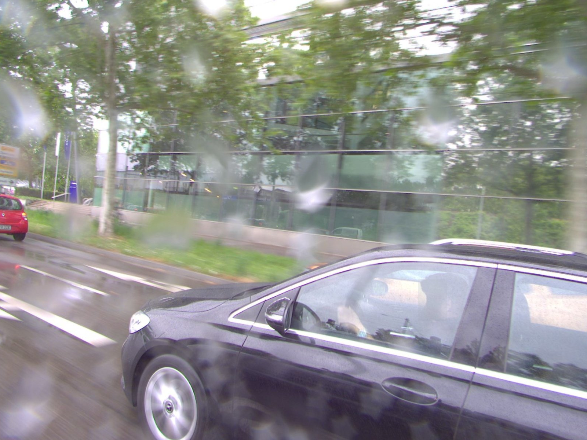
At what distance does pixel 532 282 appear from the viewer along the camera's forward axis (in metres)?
1.57

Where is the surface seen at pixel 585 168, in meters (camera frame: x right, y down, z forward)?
(5.46, -0.92, 7.07)

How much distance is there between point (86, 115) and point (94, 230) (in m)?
6.08

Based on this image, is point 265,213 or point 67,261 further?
point 265,213

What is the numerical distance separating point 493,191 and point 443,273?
53.3 ft

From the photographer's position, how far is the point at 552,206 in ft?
48.7

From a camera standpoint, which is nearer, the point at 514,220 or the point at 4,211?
the point at 4,211

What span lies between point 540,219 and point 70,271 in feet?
54.4

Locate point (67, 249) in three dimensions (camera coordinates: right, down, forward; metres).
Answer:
(-7.57, 0.94, 11.78)

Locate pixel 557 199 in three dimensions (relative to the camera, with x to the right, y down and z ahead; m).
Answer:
(10.39, -0.77, 14.80)

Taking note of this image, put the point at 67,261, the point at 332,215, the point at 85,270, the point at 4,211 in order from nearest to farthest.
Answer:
1. the point at 85,270
2. the point at 67,261
3. the point at 4,211
4. the point at 332,215

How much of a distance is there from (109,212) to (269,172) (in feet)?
60.8

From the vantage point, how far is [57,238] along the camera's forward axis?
12934 mm

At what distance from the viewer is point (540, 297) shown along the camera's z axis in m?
1.56

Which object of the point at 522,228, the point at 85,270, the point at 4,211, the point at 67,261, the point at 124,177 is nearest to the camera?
the point at 85,270

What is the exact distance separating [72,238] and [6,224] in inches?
85.3

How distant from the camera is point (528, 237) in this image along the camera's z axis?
15.2 m

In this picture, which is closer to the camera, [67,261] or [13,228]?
[67,261]

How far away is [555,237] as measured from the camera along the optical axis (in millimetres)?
14707

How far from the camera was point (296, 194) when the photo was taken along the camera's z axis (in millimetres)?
20686

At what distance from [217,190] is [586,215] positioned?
31.2 metres

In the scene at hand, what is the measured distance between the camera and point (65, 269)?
799 centimetres

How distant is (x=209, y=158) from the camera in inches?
1372
